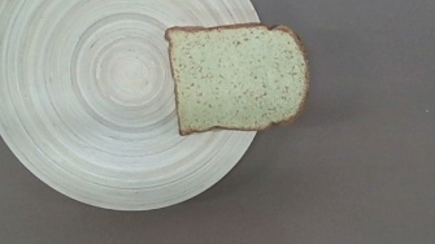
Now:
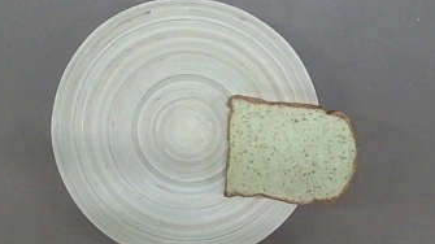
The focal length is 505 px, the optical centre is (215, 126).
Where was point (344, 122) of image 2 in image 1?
[288, 35]
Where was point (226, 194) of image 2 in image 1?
[181, 132]
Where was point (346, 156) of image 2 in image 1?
[296, 71]
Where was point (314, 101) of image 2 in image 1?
[255, 19]
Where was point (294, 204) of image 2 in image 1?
[252, 131]
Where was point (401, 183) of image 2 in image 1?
[364, 92]
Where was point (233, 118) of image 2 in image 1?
[173, 52]
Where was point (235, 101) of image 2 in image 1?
[172, 34]
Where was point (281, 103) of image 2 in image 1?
[220, 26]
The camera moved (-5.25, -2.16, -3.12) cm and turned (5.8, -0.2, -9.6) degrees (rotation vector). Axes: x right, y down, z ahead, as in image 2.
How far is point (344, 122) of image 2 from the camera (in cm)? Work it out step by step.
In image 1: (288, 35)
Lens distortion: small
With the camera's turn undone = (288, 35) rotated by (-5.8, 0.2, 9.6) degrees = (299, 100)
Parallax in x = 299 - 344 = -45 px
Pixels from centre = 299 - 215 = 84 px
Depth = (focal length * move right - pixels from centre * move ahead) / parallax = (505 * (-5.25) - 84 * (-3.12)) / (-45) = (-2651.25 - (-262.08)) / (-45) = -2389.17 / (-45) = 53.1 cm
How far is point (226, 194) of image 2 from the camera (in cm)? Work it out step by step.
In image 1: (181, 132)
Lens distortion: small
With the camera's turn undone = (181, 132) rotated by (-5.8, 0.2, 9.6) degrees = (178, 177)
Parallax in x = 178 - 226 = -48 px
Pixels from centre = 178 - 215 = -37 px
Depth = (focal length * move right - pixels from centre * move ahead) / parallax = (505 * (-5.25) - (-37) * (-3.12)) / (-48) = (-2651.25 - 115.44) / (-48) = -2766.69 / (-48) = 57.6 cm
